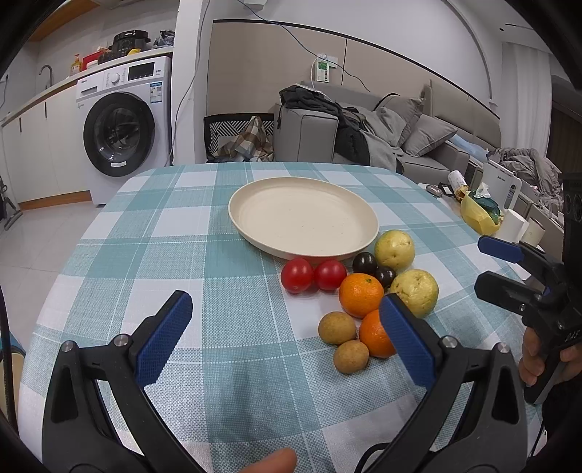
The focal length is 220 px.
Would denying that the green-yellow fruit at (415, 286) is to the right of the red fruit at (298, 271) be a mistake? yes
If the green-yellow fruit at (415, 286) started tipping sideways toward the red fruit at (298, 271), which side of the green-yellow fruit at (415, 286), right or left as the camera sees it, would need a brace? left
